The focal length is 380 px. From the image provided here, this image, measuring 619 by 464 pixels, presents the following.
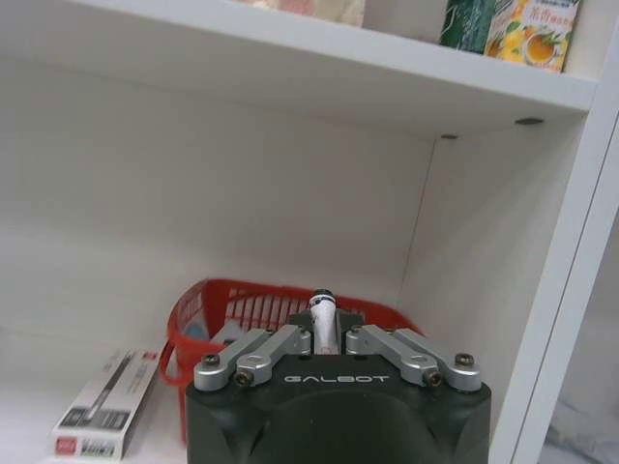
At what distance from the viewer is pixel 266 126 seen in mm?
447

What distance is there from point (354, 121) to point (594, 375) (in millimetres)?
497

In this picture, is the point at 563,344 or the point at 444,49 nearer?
the point at 444,49

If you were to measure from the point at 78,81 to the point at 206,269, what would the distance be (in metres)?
0.26

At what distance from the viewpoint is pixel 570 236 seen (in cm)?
24.2

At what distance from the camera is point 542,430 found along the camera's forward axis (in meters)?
0.27

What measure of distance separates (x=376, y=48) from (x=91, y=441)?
1.186ft

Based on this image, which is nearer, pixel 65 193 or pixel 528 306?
pixel 528 306

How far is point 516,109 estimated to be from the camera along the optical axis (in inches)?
9.95

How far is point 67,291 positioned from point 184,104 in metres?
0.27

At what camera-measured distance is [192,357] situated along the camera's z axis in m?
0.30

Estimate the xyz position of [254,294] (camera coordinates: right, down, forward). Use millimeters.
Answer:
(-63, 74, 471)

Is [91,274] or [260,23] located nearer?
[260,23]

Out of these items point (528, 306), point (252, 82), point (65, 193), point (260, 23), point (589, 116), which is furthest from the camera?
point (65, 193)

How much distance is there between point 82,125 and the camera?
0.43 m

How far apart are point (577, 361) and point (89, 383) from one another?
619mm

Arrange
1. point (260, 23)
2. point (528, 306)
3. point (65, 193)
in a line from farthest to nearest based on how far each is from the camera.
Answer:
point (65, 193), point (528, 306), point (260, 23)

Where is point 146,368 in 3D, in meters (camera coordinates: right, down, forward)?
(-0.173, 0.145, 0.408)

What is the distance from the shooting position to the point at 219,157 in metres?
0.45

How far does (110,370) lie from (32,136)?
28.2 cm

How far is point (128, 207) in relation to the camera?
454mm

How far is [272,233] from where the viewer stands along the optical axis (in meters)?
0.47

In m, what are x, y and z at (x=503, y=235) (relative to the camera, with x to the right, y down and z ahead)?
(0.155, 0.000, 0.294)
